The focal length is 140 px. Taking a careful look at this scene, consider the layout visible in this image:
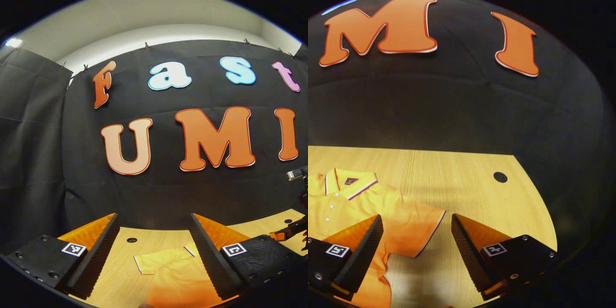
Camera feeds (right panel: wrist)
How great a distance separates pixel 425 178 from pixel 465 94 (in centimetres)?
27.8

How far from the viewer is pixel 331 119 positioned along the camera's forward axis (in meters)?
0.291

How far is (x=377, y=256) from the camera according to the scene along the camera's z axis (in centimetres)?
14.1

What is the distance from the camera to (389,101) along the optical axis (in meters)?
0.313

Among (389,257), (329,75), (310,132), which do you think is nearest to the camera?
(389,257)

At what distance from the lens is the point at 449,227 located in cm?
24.9

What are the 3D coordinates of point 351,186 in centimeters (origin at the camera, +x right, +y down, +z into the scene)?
(-25.7, 9.3, 24.3)

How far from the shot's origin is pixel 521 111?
405 millimetres

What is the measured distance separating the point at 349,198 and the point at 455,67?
0.445 meters

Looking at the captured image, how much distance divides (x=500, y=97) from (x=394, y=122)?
328 mm

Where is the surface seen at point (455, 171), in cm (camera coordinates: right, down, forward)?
(-1.7, 5.8, 40.8)

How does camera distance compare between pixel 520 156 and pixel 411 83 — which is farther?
pixel 520 156

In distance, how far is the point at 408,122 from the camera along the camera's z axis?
0.376 m

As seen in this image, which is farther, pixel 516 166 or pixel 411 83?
pixel 516 166

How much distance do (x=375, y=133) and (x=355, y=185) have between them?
21.2 cm

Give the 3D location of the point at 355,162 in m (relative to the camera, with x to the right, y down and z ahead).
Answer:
(-0.329, 0.029, 0.335)

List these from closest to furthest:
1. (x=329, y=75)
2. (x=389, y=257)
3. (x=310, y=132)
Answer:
(x=389, y=257), (x=329, y=75), (x=310, y=132)

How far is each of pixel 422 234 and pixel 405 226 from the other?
0.039m

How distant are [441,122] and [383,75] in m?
0.226

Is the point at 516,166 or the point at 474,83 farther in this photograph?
the point at 516,166

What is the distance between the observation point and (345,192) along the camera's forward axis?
224 mm

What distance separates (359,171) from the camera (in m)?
0.310

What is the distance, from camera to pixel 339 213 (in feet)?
0.578
